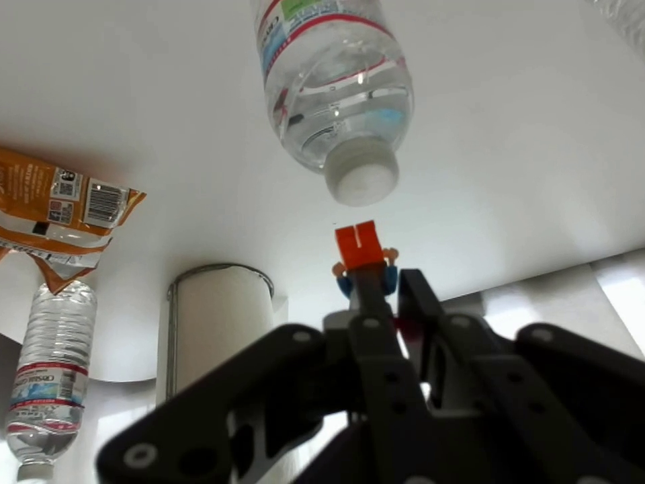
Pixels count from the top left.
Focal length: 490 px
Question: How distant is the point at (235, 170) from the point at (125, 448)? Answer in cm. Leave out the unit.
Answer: 37.7

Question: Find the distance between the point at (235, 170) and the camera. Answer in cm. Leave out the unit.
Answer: 44.3

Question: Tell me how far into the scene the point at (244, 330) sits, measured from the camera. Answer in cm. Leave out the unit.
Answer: 51.9

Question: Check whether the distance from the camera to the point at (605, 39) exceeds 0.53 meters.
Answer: No

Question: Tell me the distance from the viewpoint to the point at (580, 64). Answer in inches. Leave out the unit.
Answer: 16.2

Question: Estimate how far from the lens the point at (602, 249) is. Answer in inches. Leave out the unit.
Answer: 26.5

